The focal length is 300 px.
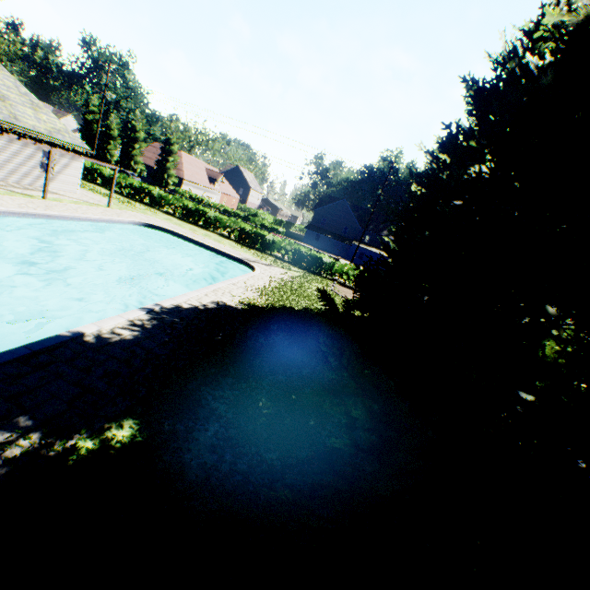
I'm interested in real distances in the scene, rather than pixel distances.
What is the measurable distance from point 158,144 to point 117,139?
7.44 m

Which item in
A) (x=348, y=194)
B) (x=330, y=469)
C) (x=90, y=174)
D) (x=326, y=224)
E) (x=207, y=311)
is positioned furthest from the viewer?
(x=348, y=194)

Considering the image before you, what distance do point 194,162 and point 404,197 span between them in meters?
46.5

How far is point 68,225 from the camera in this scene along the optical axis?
16.7m

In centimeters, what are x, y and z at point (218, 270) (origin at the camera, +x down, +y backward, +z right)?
(-188, -2270, -585)

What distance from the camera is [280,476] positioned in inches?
210

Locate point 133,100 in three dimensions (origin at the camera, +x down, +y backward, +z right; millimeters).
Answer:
(-35195, -53250, -29204)

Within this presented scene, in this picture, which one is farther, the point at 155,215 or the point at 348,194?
the point at 348,194

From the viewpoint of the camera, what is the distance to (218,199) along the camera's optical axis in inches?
2576

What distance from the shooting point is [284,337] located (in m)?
11.3

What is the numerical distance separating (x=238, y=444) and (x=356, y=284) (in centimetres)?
2396

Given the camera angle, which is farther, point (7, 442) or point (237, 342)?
point (237, 342)

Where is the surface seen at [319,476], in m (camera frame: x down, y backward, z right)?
(1.32, -2.15, 0.18)

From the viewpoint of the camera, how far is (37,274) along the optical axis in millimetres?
14125

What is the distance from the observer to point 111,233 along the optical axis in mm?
19750

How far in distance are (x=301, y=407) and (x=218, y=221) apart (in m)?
26.3

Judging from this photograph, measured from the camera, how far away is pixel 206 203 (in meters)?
47.8

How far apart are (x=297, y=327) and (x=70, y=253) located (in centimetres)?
1476

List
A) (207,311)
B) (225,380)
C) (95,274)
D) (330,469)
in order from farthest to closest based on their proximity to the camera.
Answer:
(95,274), (207,311), (225,380), (330,469)

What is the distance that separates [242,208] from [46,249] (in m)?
65.6

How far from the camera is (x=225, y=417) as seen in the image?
244 inches

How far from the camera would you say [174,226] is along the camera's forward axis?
24.9 m
